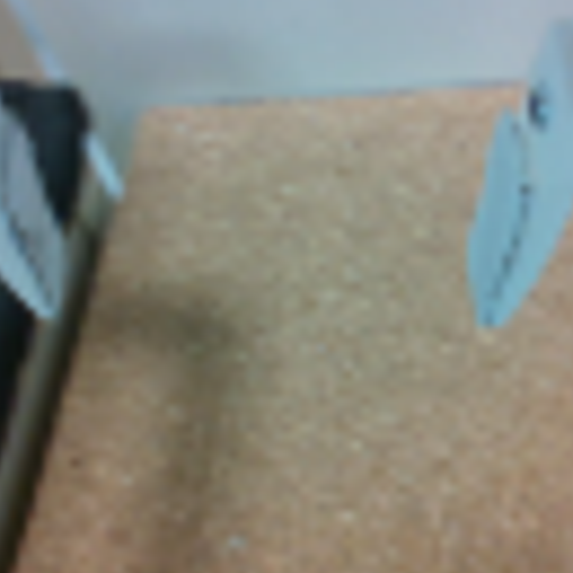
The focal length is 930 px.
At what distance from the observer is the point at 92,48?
0.472 metres

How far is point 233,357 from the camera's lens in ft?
1.417

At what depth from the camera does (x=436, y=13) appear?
1.482ft

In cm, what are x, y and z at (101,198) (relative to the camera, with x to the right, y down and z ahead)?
(-9.8, -4.7, 49.4)

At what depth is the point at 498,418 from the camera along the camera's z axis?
391mm

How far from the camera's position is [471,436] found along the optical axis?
389mm

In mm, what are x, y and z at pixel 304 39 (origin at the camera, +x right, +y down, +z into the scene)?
(9, -125, 466)

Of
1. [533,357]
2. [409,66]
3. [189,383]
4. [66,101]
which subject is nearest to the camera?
[66,101]

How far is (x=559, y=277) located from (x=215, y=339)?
161 millimetres

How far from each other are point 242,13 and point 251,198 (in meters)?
0.091

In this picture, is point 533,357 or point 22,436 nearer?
point 533,357

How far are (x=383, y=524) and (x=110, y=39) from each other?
0.271 metres

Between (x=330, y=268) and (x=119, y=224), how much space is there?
0.117 metres

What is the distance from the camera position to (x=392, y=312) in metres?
0.426

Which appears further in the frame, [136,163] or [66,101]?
[136,163]

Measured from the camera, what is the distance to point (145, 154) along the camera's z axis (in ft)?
1.665

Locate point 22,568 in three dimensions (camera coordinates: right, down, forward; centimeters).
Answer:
(-11.0, 11.8, 39.3)

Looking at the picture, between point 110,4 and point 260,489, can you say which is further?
point 110,4

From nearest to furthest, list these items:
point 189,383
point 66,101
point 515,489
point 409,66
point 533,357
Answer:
1. point 66,101
2. point 515,489
3. point 533,357
4. point 189,383
5. point 409,66

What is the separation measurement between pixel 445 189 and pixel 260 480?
0.550 feet

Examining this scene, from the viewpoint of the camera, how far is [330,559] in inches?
14.73

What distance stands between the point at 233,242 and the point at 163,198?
2.01 inches

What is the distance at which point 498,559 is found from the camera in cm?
36.0
